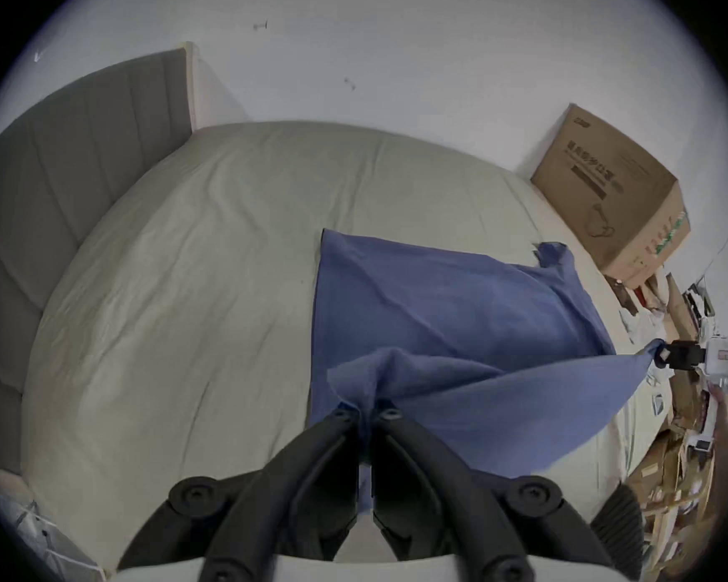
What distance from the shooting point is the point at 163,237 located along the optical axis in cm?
29.0

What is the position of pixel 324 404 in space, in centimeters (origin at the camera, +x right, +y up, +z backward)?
(-3.7, -10.7, -20.6)

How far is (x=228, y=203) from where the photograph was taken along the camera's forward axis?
1.169ft

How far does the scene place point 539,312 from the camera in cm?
34.0

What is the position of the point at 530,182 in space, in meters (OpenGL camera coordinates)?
(0.809, 0.543, -0.896)

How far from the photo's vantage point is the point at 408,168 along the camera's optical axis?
0.566 meters

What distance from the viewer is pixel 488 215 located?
1.661 ft

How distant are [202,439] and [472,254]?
0.454 meters

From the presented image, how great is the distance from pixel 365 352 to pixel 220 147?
679 mm

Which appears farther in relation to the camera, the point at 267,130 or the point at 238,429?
the point at 267,130

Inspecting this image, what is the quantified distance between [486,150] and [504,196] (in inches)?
15.38

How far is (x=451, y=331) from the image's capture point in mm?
282

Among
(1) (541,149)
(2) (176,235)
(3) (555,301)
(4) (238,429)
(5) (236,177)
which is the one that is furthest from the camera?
(1) (541,149)

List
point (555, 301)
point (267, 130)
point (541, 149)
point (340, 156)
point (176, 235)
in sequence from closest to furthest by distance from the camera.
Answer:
point (176, 235)
point (555, 301)
point (340, 156)
point (267, 130)
point (541, 149)

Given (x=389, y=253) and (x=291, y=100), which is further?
(x=291, y=100)

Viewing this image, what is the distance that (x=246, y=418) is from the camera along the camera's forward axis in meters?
0.183

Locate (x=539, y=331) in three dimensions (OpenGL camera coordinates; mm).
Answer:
(285, -62, -314)

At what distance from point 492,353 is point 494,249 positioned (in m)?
0.237

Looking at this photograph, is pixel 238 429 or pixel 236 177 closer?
pixel 238 429

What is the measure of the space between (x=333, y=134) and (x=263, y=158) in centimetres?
28.7

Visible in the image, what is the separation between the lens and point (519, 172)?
0.902 meters

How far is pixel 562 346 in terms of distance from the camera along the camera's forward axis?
0.302 metres

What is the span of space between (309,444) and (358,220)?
0.354m
